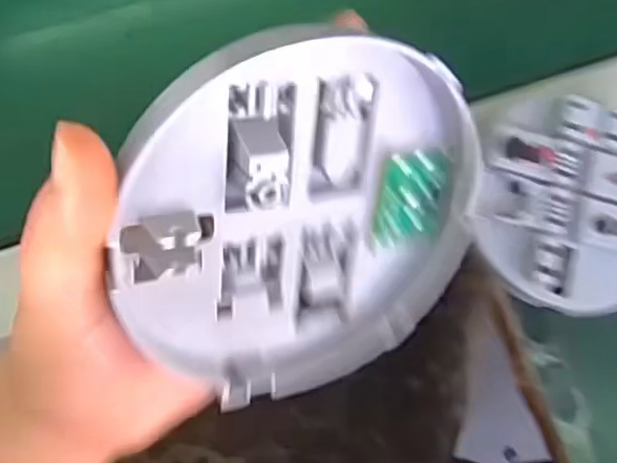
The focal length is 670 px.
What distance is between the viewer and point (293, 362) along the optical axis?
207mm

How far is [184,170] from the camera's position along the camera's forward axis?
6.52 inches

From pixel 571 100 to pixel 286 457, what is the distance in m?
0.288

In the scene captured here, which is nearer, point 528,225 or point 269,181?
point 269,181

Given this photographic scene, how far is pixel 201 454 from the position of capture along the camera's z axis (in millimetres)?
445

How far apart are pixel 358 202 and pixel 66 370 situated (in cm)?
9.3

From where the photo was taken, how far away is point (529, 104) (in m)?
0.321

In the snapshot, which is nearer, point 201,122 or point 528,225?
point 201,122

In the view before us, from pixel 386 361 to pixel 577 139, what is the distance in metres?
0.243

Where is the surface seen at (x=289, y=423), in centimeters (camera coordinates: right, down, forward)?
(-1.3, 13.1, 47.2)

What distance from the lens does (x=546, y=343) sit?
318 millimetres

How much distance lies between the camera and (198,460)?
0.445 meters

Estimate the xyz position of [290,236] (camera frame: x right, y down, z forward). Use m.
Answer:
(-0.005, 0.001, 0.194)

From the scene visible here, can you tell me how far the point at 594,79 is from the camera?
344mm

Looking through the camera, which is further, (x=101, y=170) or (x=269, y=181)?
(x=269, y=181)

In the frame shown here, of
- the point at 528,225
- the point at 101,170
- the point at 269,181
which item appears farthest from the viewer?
the point at 528,225

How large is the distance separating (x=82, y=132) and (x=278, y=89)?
0.162 feet

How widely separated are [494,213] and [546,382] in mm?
81

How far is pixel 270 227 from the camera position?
7.40 inches

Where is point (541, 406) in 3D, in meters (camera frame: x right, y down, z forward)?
(0.108, 0.080, 0.317)

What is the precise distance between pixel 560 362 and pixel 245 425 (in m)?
0.230

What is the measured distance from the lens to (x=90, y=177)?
14.4cm

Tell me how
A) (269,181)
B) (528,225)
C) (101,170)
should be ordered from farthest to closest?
(528,225), (269,181), (101,170)
